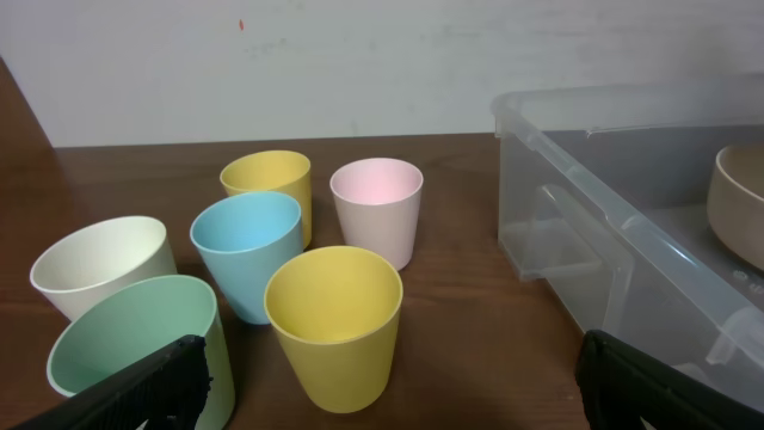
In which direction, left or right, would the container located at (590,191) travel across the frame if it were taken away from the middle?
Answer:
Right
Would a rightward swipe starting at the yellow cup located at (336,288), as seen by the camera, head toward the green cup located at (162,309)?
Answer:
No
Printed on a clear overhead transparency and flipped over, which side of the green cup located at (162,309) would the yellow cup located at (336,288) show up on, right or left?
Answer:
Left
